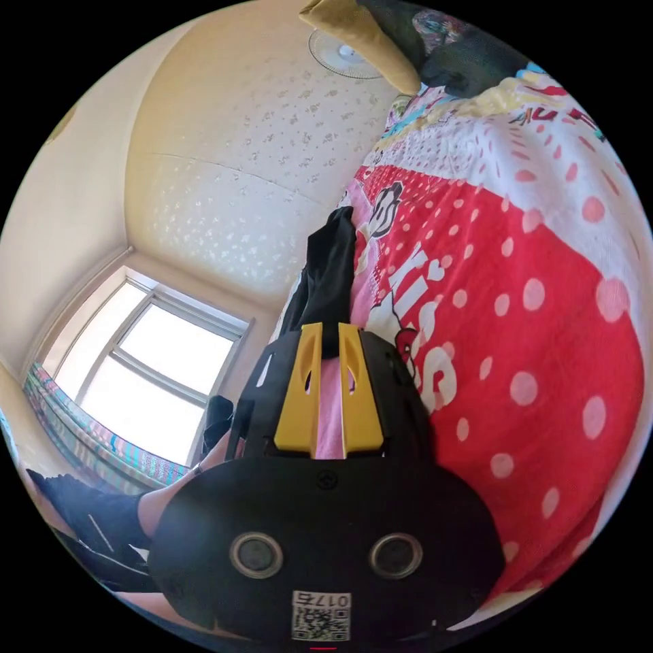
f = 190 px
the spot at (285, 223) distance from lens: 1.58 metres.
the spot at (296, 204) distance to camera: 1.44 metres.
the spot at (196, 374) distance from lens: 1.71 metres.
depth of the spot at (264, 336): 2.11 metres.
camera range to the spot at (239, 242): 1.73 metres.
